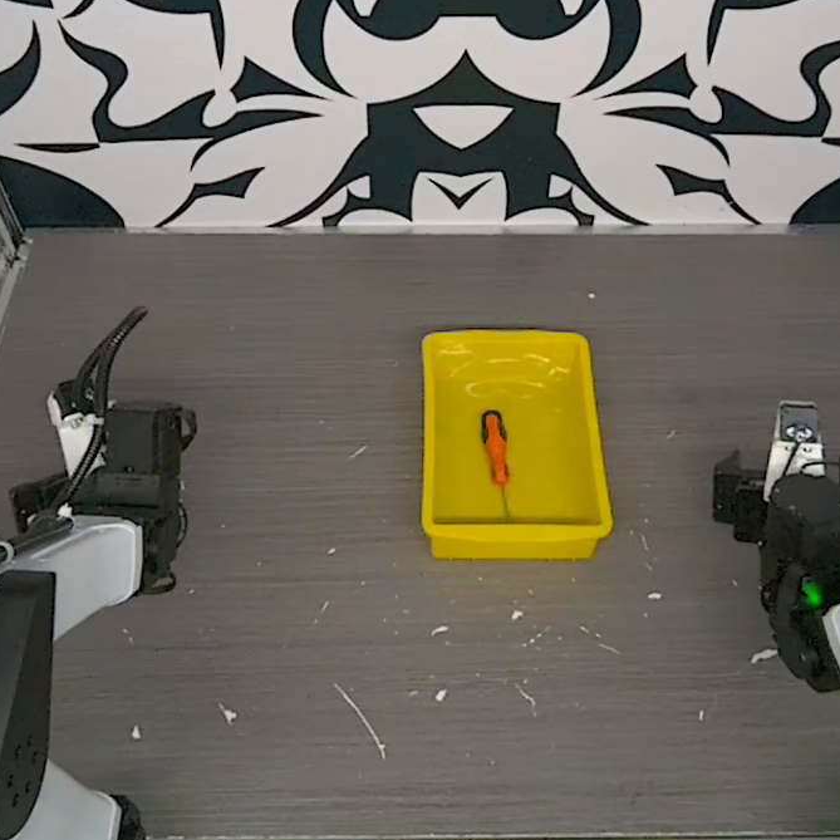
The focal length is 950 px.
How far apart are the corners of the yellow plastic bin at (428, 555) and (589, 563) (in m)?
0.159
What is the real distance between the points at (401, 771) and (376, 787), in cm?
2.5
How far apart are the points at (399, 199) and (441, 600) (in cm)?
54.8
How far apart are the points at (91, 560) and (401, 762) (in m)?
0.372
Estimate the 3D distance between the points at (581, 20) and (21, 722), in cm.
87.7
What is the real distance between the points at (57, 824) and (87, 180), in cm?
82.9
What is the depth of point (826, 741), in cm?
83.8
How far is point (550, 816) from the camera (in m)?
0.802
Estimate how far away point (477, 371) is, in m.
1.079
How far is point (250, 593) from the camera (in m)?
0.930
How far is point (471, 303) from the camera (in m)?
1.220
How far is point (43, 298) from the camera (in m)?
1.211
